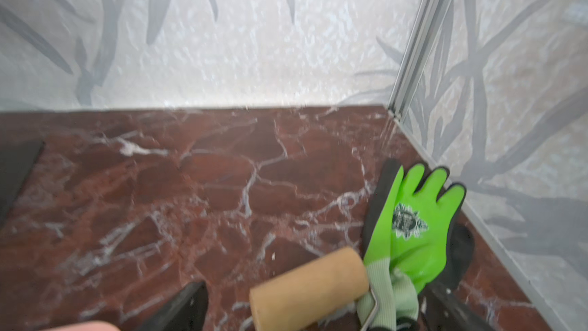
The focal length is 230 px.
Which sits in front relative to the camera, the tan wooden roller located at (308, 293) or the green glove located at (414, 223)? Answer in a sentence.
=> It's the tan wooden roller.
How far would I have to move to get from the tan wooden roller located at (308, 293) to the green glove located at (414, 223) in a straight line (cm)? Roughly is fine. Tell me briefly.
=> Close to 14 centimeters.
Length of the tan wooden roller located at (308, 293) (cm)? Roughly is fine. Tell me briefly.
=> Maybe 9 centimeters.
